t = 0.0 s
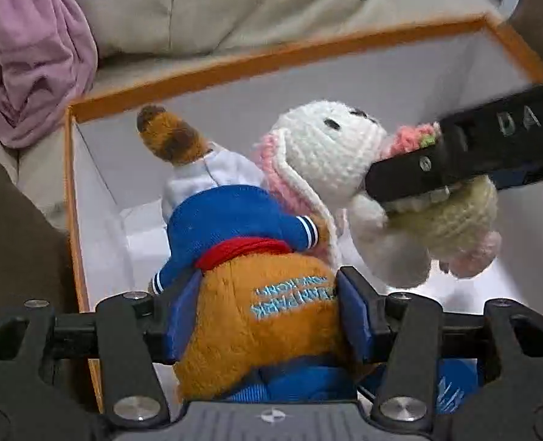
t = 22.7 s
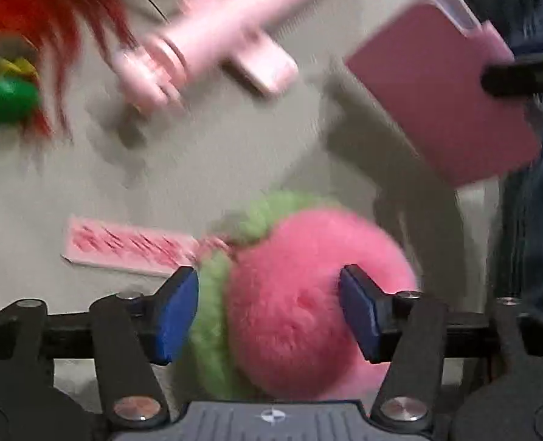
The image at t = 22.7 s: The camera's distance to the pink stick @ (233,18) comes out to 20.1 cm.
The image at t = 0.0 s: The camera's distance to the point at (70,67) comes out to 36.5 cm.
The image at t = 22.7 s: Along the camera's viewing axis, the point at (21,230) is 18.2 cm out.
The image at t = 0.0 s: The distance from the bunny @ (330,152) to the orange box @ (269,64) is 9.9 cm.
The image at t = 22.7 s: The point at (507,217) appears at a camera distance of 26.5 cm.
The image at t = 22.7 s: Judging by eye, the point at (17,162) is 18.9 cm from the camera.
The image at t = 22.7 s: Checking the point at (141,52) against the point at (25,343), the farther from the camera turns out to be the point at (141,52).
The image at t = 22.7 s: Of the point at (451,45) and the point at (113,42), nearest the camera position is the point at (451,45).
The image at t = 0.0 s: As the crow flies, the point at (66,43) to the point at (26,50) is 4.6 cm.
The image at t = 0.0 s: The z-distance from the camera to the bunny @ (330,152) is 18.7 cm.
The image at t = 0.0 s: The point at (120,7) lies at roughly 36.1 cm from the camera.
